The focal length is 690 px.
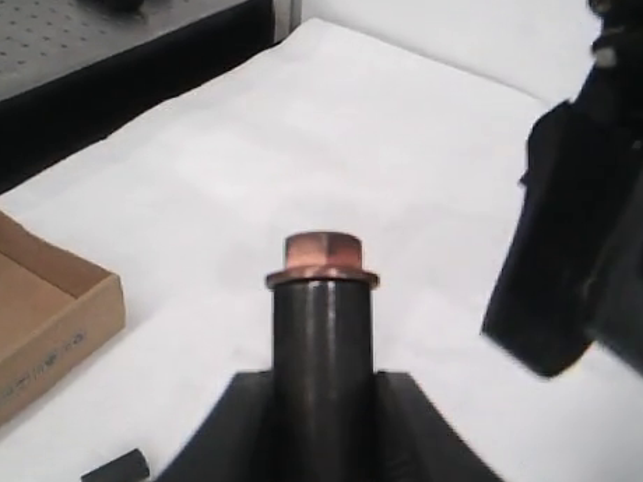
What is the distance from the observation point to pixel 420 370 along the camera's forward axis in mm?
472

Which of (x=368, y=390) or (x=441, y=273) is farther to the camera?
(x=441, y=273)

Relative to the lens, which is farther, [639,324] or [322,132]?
[322,132]

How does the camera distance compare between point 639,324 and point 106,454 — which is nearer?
point 639,324

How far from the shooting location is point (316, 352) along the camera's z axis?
4.40 inches

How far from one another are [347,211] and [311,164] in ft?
0.246

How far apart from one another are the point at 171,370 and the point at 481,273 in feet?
0.838

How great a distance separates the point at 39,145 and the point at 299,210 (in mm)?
249

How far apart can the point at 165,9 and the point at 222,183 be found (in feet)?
0.824

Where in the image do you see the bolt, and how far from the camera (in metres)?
(323,259), 0.117 metres

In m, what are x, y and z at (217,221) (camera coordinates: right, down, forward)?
(-0.086, -0.016, 0.570)

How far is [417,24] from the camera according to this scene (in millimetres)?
816

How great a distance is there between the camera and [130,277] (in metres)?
0.512

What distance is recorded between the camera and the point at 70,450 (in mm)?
401

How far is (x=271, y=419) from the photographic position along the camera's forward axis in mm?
107

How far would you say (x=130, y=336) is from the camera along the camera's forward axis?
0.470 meters

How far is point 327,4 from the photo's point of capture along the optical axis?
872 mm

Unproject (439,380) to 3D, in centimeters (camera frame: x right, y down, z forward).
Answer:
(8.0, 9.4, 46.7)
